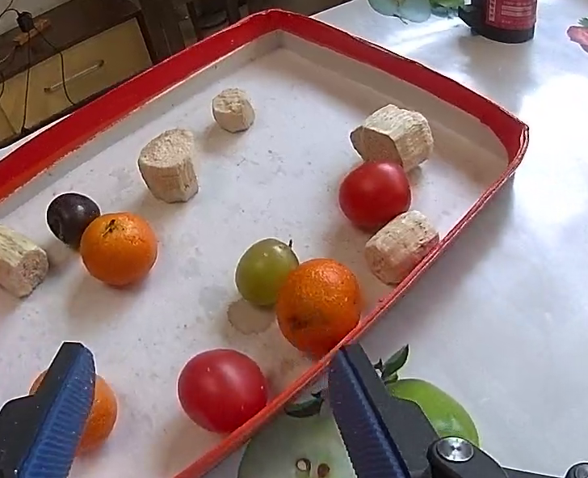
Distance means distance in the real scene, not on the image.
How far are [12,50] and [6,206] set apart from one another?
170.5 centimetres

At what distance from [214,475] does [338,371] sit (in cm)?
9.6

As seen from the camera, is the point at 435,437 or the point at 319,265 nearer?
the point at 435,437

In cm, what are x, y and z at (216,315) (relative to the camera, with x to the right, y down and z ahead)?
(-3.3, 3.4, 21.6)

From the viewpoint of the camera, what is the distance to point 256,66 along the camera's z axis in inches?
13.35

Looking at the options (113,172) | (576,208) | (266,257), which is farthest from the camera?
(113,172)

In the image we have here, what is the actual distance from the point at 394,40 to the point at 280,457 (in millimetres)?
312

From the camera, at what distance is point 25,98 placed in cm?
151.5

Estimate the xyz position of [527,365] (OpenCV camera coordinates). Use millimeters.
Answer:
(101, 53, 192)

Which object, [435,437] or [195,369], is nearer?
[435,437]

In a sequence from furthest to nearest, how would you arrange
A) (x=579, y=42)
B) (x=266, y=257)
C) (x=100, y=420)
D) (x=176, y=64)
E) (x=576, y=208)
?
(x=579, y=42)
(x=176, y=64)
(x=576, y=208)
(x=266, y=257)
(x=100, y=420)

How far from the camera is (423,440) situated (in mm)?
86

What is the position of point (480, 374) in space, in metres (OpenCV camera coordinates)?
(0.080, 0.056, 0.193)

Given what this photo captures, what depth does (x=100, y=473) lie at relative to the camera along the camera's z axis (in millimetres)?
171

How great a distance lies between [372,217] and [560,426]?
0.126 m

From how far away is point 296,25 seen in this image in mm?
330

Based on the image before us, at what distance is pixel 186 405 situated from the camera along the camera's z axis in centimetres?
17.0

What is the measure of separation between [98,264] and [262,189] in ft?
0.313

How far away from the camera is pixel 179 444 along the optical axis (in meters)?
0.179

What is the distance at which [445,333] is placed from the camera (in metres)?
0.208

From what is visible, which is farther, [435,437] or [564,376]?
[564,376]

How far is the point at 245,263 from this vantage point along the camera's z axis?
0.212 meters

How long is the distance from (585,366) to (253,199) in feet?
0.600
